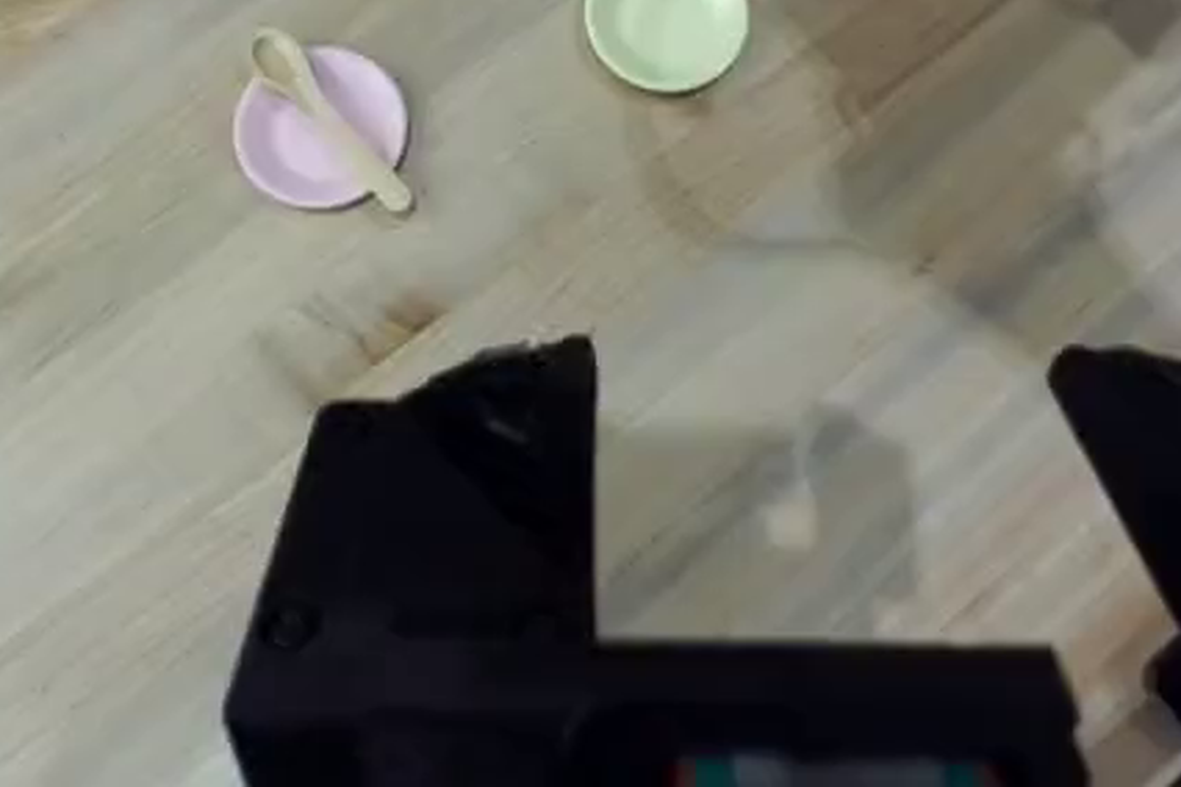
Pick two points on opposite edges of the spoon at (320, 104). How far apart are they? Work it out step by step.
True size ≈ 11.0 cm
Opposite edges: (256, 38), (414, 201)
Size in pixels = √((414 − 256)² + (201 − 38)²) = 227 px
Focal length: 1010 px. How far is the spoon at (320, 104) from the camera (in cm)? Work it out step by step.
Depth = focal length × true size / size in pixels = 1010 × 11.0 / 227 = 48.9 cm
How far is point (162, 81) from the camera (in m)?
0.480
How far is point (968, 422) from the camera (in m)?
0.464
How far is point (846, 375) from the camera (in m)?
0.465
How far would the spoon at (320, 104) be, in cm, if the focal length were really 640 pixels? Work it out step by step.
Depth = focal length × true size / size in pixels = 640 × 11.0 / 227 = 31.0 cm
